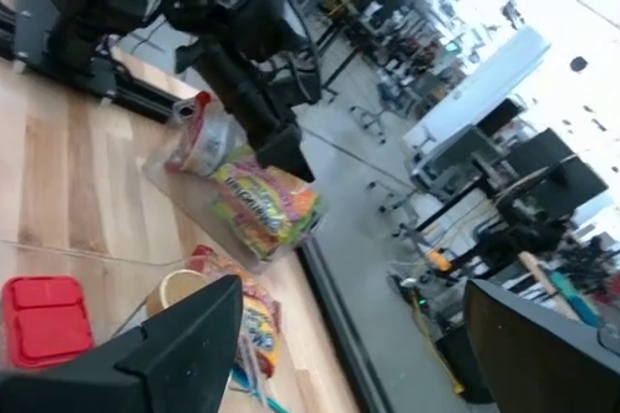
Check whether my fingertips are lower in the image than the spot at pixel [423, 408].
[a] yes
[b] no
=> b
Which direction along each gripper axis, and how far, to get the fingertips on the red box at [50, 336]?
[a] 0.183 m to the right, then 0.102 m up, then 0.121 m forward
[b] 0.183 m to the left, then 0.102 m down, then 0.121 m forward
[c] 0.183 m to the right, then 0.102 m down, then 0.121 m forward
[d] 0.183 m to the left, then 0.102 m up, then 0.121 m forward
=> b
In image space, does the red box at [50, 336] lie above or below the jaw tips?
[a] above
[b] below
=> b
